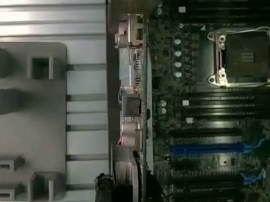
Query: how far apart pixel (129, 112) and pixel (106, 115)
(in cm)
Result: Roughly 25.9 cm.
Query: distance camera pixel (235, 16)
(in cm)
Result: Looks like 39.7 cm.
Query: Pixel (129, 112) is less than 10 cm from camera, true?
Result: Nope.
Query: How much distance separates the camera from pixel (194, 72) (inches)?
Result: About 15.5 in.
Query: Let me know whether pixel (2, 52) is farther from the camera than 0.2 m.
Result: Yep.
